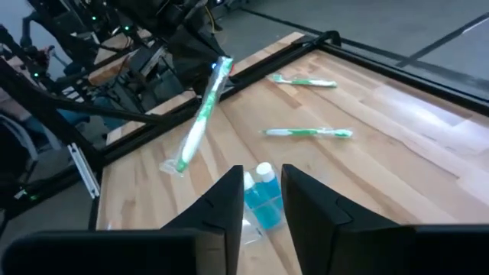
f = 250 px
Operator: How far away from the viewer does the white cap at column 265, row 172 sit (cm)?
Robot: I'd say 35 cm.
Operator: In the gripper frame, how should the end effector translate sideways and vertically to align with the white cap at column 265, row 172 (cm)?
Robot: It's 2 cm to the right and 12 cm down.
